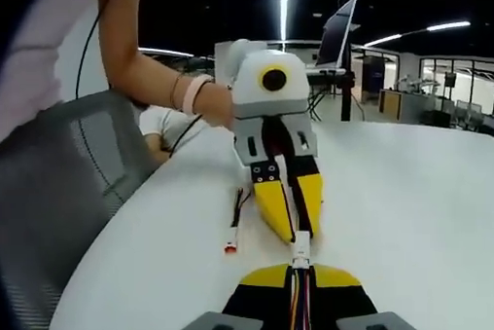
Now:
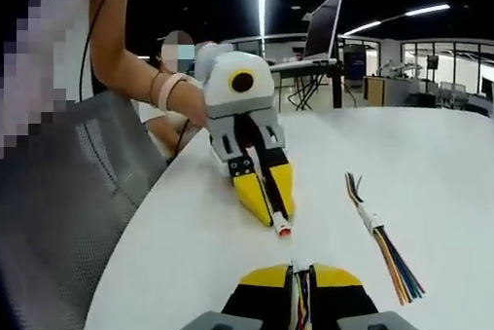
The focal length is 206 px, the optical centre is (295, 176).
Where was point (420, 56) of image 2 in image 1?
[438, 73]
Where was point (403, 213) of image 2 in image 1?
[379, 254]
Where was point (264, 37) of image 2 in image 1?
[284, 42]
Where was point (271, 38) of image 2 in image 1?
[292, 43]
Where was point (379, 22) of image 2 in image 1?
[400, 35]
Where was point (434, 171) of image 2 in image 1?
[430, 203]
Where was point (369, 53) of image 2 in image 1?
[388, 66]
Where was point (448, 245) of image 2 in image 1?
[424, 300]
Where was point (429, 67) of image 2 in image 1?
[446, 84]
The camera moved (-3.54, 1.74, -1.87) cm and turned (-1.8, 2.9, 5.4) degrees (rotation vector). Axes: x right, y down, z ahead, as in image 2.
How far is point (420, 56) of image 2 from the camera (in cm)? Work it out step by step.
Same point in image 1: (438, 73)
Lens distortion: too large to triangulate
Estimated depth: about 435.9 cm
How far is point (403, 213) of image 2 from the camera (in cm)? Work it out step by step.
Same point in image 1: (379, 254)
Lens distortion: too large to triangulate
Estimated depth: about 17.5 cm
